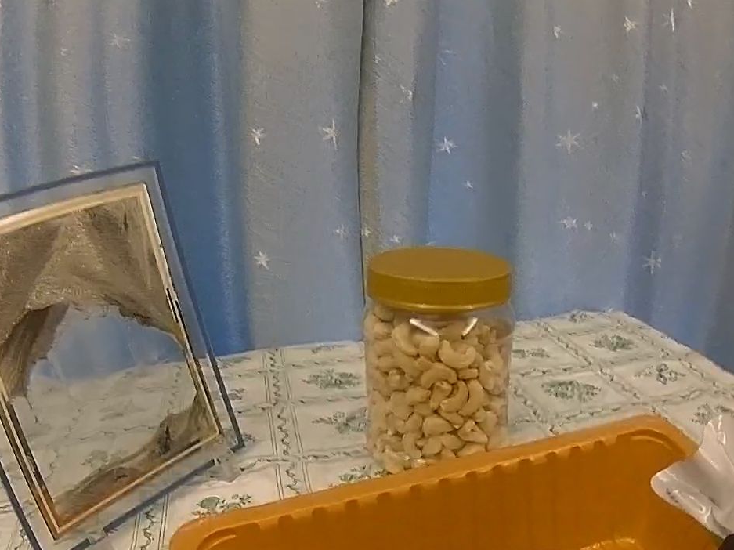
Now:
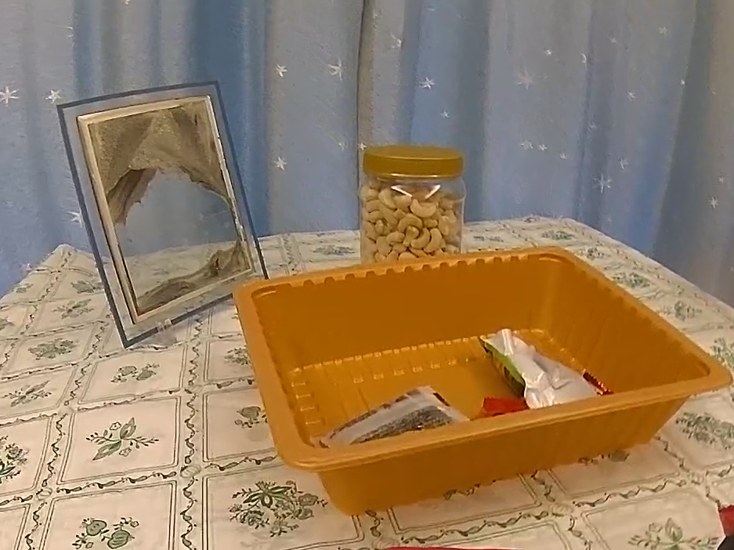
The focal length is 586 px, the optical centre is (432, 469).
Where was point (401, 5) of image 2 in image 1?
[411, 46]
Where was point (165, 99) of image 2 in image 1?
[79, 196]
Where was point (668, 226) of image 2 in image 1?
[726, 312]
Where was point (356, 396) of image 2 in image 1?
out of view
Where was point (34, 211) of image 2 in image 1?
out of view
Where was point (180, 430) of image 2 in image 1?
out of view
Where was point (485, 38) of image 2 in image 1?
[515, 88]
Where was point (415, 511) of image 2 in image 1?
out of view
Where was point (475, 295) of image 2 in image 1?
[543, 508]
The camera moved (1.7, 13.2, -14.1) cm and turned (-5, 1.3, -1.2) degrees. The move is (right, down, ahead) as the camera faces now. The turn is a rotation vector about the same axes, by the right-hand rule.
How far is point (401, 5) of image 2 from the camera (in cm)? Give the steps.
Match in image 1: (411, 46)
Lens distortion: too large to triangulate
Depth ≈ 58.1 cm
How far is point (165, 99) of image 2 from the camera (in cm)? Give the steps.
Match in image 1: (79, 196)
Lens distortion: too large to triangulate
Depth ≈ 40.5 cm
